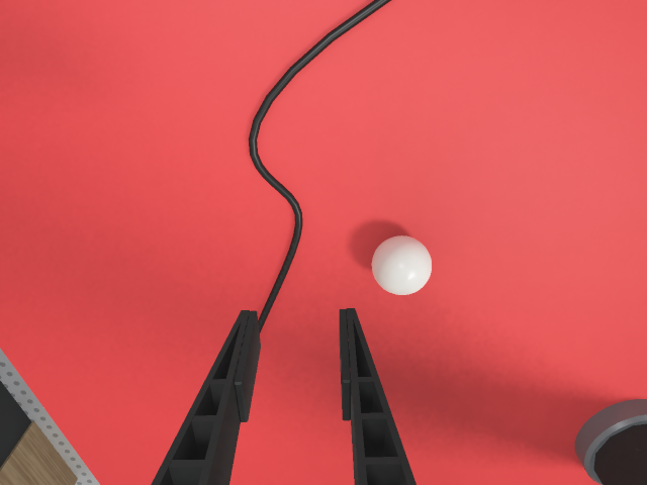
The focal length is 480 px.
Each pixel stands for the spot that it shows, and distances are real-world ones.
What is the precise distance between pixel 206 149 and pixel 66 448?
1560mm

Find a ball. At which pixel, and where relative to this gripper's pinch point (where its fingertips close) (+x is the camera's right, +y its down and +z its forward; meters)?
(401, 265), offset (0.057, -0.012, 0.153)

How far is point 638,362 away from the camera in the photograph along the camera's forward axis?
1.265ft

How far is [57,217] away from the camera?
0.32m

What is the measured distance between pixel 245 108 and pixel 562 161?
0.21m

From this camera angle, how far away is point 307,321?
36.2 cm

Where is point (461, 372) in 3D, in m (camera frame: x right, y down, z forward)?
(0.112, 0.106, 0.386)

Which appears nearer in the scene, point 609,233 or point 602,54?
point 602,54

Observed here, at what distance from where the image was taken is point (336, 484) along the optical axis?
441 mm

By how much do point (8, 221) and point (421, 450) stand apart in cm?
37.5

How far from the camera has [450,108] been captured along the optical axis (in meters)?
0.29

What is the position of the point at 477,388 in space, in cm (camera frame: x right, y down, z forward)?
(12.8, 12.1, 39.4)

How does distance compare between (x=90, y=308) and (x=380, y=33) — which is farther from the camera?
(x=90, y=308)

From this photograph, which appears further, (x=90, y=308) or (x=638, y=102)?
(x=90, y=308)

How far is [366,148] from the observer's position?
0.30 m

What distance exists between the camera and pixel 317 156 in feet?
1.00

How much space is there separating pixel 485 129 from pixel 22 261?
0.33 m

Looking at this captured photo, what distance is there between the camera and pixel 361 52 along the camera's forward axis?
0.917 feet
